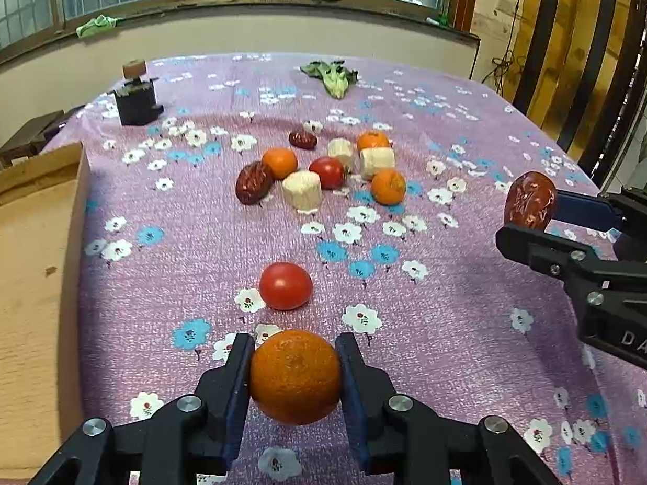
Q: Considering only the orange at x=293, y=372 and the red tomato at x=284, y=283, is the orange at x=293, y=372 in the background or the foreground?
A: The foreground.
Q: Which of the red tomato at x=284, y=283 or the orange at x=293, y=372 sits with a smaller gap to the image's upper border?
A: The red tomato.
